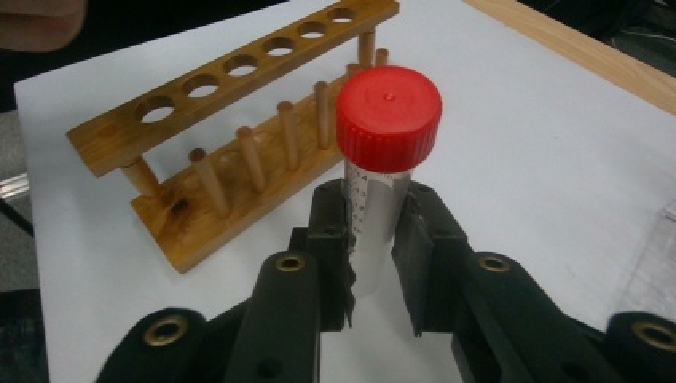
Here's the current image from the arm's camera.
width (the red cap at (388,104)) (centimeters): 1.9
